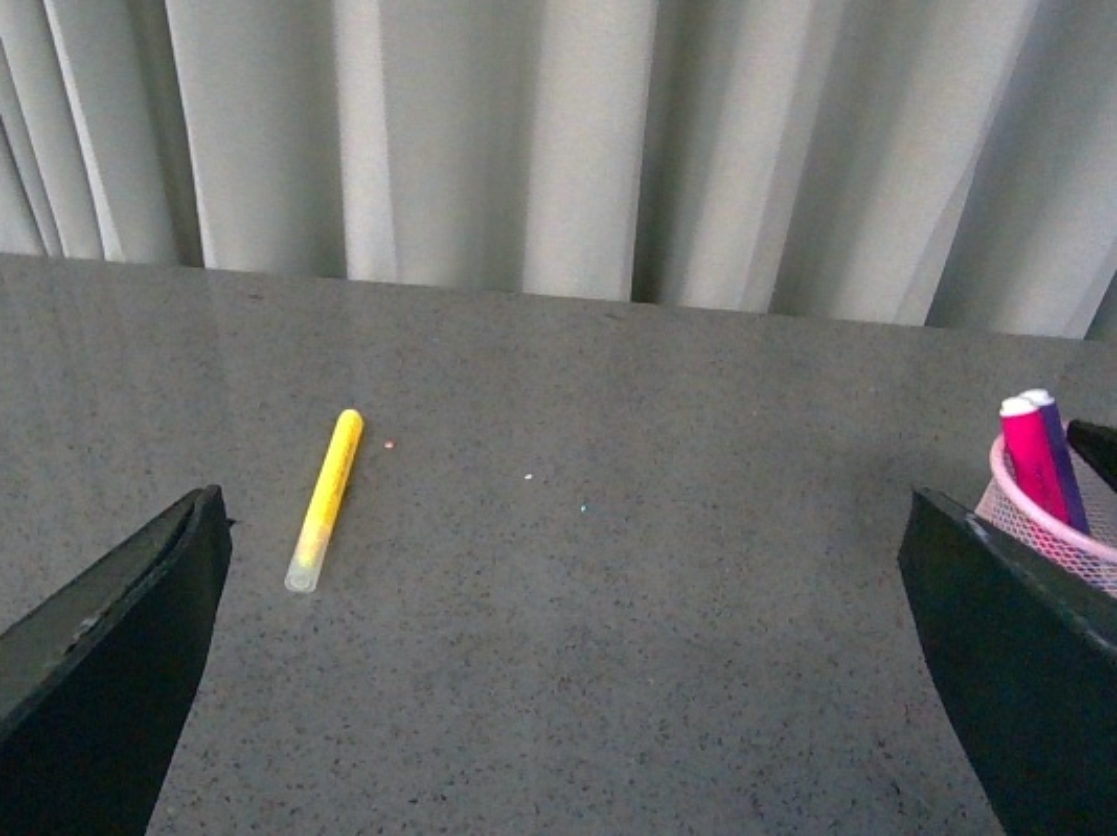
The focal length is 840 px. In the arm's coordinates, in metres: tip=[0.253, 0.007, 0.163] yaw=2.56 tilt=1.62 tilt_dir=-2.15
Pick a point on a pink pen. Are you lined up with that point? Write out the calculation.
Pink pen: pixel (1021, 423)
Spot straight below the gripper: below the image
Error right in the image ≈ 0.229 m
Error up in the image ≈ 0.223 m
Image right, in the arm's axes = (cos(yaw), sin(yaw)) = (cos(2.56), sin(2.56)) = (-0.836, 0.549)
Image up, in the arm's axes = (-sin(yaw), cos(yaw)) = (-0.549, -0.836)
Move = error right * image right + error up * image up = 0.229 * (-0.836, 0.549) + 0.223 * (-0.549, -0.836) = (-0.314, -0.061) m
New position = tip + move = (0.253, 0.007) + (-0.314, -0.061) = (-0.061, -0.054) m
Length of the move = sqrt((-0.314)^2 + (-0.061)^2) = 0.320 m
Lined up (within 0.02 m)? 0.320 >= 0.02, so no
